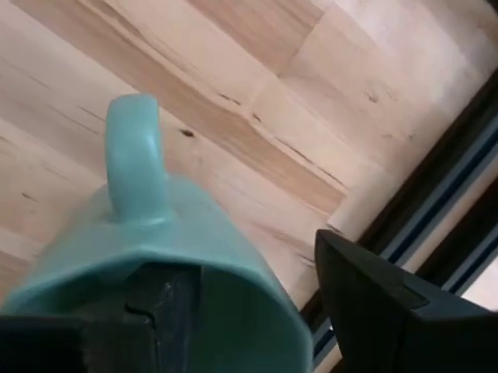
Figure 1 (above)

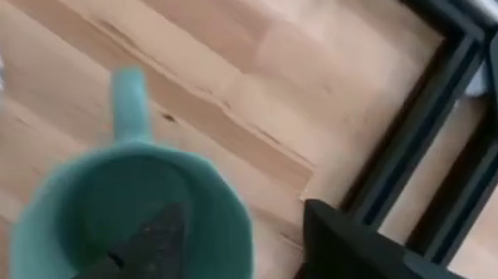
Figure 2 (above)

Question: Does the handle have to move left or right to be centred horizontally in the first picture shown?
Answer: right

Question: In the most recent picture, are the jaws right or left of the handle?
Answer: right

